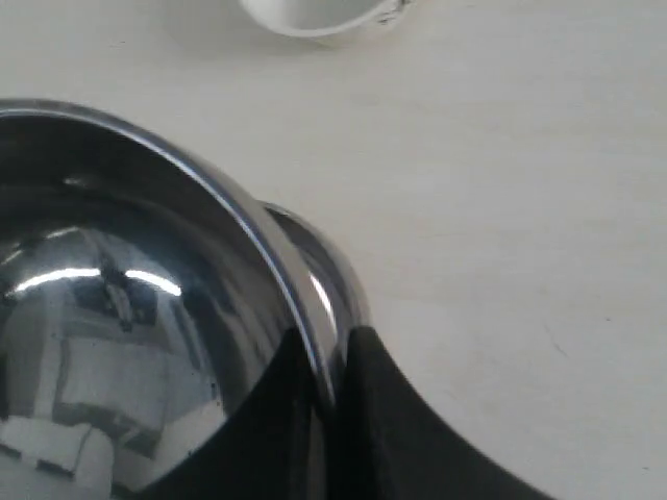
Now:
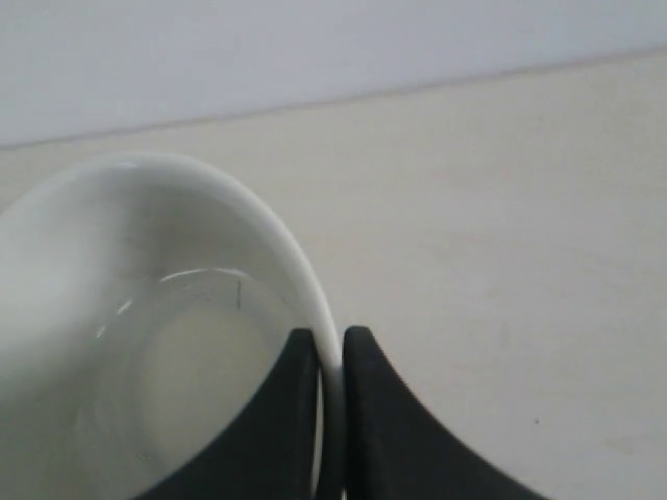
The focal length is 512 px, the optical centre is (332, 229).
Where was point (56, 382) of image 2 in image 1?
out of view
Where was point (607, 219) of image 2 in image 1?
out of view
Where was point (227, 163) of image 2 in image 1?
out of view
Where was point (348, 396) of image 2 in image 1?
on the gripper
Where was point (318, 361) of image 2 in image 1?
on the gripper
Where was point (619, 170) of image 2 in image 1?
out of view
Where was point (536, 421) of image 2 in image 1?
[479, 16]
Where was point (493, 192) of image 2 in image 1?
out of view
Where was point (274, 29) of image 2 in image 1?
out of view
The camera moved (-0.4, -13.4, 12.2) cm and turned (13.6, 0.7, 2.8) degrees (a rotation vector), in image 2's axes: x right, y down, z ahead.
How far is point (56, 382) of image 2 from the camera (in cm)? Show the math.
Same point in image 1: out of view, so can't triangulate
Estimated depth ≈ 14.2 cm
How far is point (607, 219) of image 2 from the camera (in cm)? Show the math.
Same point in image 1: out of view, so can't triangulate
Estimated depth ≈ 23.0 cm
